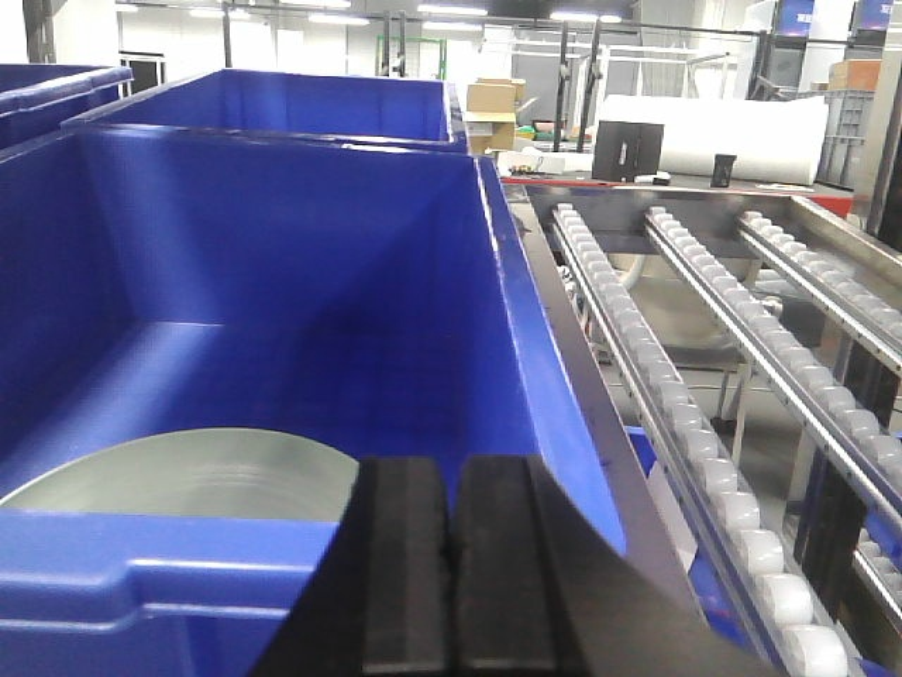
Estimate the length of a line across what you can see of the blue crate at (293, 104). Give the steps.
Actual span ≈ 33.8 cm
Opposite edges: (139, 93), (461, 117)
Apparent span = √((461 − 139)² + (117 − 93)²) = 323 px
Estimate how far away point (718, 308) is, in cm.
81.0
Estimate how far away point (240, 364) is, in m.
0.578
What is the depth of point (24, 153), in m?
0.502
